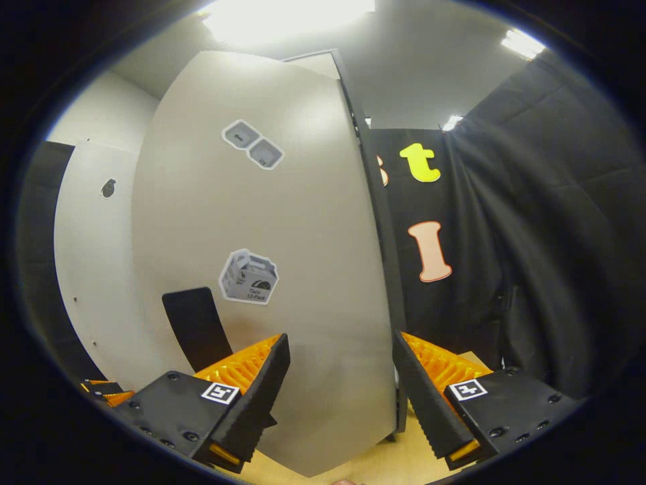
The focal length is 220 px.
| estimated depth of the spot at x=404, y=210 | 37 inches |
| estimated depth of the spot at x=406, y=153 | 40 inches |
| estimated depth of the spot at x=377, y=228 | 10 inches |
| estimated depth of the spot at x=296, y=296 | 9 inches |
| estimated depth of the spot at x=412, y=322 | 33 inches |
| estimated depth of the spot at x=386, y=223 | 10 inches |
